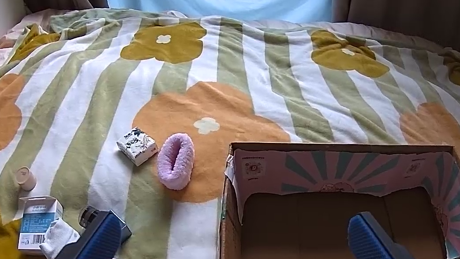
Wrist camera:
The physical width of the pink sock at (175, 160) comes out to 5.2 cm.
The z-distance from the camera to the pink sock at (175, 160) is 38.6 cm.
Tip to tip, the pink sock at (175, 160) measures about 8.2 cm.
